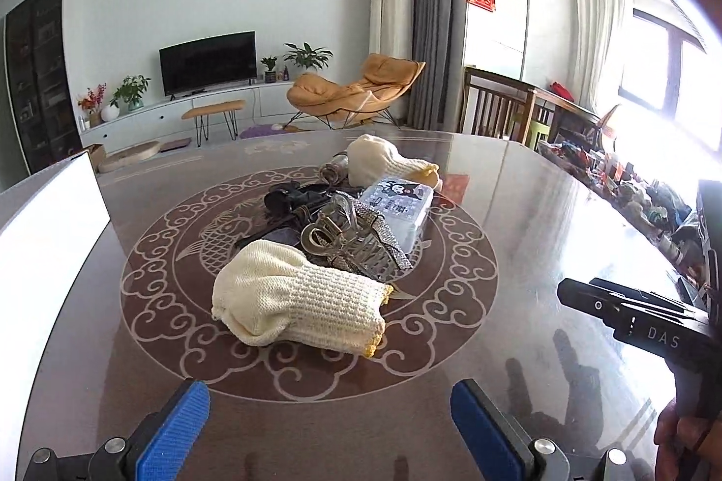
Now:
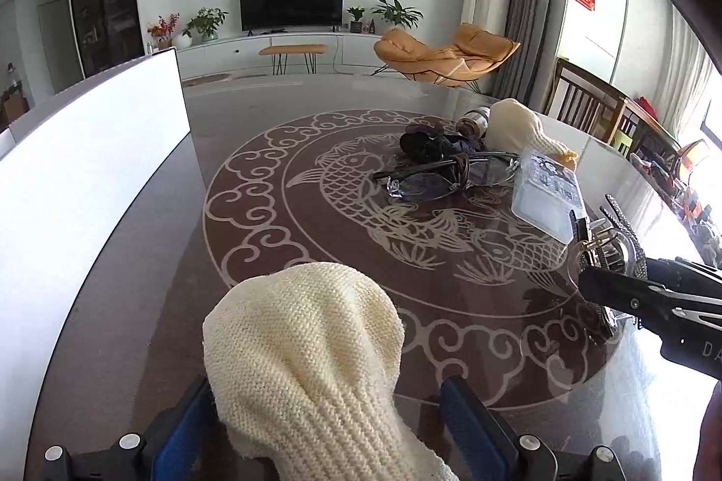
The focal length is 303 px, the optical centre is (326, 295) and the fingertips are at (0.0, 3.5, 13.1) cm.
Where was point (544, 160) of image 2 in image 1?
[394, 183]
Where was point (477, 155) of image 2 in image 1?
[324, 200]
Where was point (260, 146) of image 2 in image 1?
[160, 228]
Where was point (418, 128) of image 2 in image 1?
[277, 187]
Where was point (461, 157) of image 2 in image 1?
[299, 210]
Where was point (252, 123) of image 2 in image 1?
[156, 206]
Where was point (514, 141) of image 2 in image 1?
[370, 174]
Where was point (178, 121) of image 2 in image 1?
[96, 214]
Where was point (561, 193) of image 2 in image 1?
[391, 210]
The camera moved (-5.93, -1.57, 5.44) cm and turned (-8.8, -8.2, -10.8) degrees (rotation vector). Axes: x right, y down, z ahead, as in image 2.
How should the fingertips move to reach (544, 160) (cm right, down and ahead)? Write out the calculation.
In image 1: (394, 183)
Lens distortion: too large to triangulate
Depth by eye ≈ 19.4 cm
Right of the camera ≈ 19.2 cm
Down from the camera ≈ -11.9 cm
From the fingertips = (right, down, depth) - fingertips = (19.2, -11.9, 19.4) - (0.0, 3.5, 13.1) = (19.2, -15.4, 6.3) cm
Would the fingertips close on that exact spot? no
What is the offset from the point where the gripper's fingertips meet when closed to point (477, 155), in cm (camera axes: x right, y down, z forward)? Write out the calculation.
In image 1: (324, 200)
Lens distortion: too large to triangulate
Depth by eye ≈ 19.2 cm
Right of the camera ≈ 11.5 cm
Down from the camera ≈ -10.7 cm
From the fingertips = (right, down, depth) - fingertips = (11.5, -10.7, 19.2) - (0.0, 3.5, 13.1) = (11.5, -14.2, 6.1) cm
Would the fingertips close on that exact spot? no
